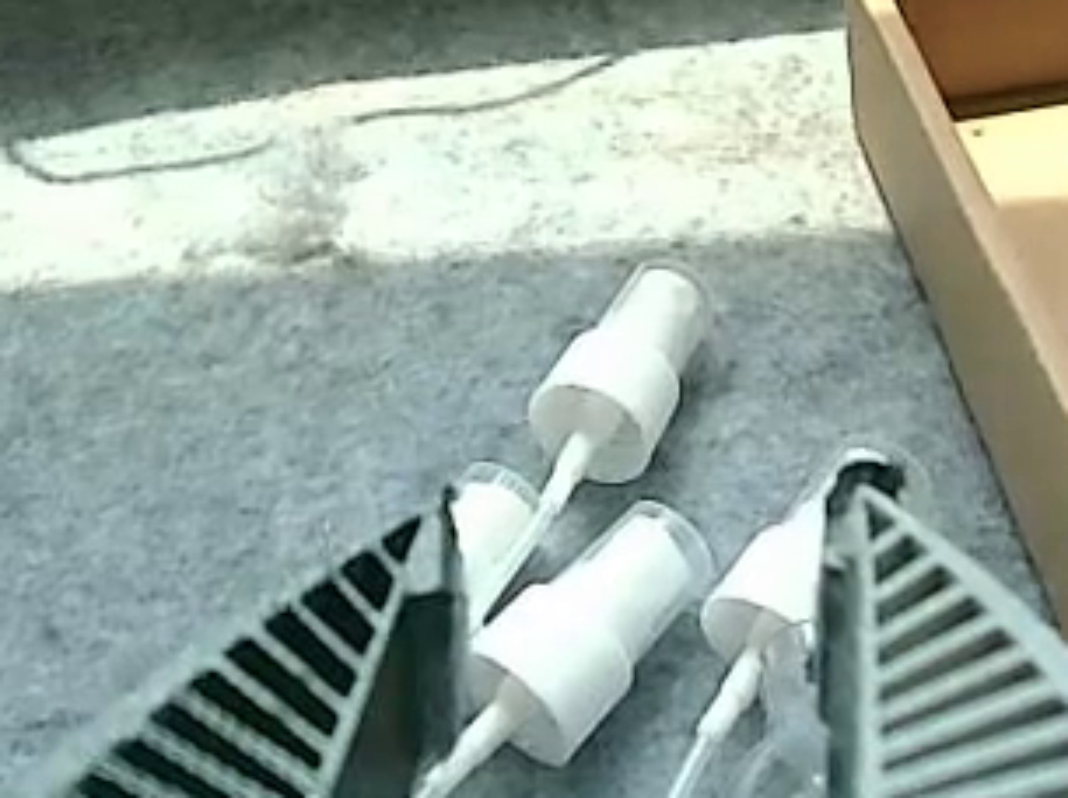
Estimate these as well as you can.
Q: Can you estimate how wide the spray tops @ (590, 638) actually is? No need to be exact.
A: About 2 centimetres.
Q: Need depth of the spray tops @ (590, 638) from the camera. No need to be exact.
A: About 24 centimetres.
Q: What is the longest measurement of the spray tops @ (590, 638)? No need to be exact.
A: About 4 centimetres.
